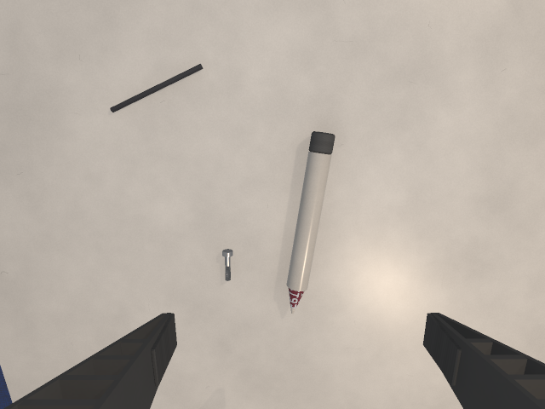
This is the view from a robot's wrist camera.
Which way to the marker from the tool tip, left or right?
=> Right
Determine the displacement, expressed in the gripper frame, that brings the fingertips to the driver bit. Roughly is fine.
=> 3 inches left, 4 inches up, 4 inches forward
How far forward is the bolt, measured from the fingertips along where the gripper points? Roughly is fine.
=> 4 inches
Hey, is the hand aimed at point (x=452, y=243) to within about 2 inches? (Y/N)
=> N
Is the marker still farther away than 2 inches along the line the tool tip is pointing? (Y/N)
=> Y
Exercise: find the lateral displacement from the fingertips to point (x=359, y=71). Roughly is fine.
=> 2 inches right
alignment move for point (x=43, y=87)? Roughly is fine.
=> 6 inches left, 4 inches up
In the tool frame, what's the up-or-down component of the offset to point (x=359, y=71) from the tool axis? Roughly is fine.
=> 4 inches up
